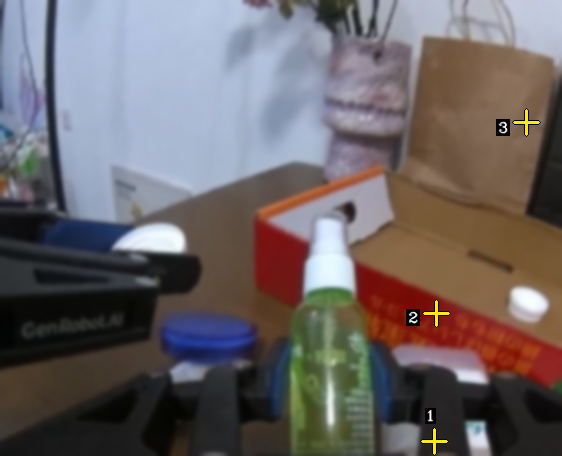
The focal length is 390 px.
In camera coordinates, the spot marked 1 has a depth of 6 cm.
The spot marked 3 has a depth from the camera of 45 cm.
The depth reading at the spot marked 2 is 23 cm.
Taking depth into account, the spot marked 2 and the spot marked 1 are 19 cm apart.
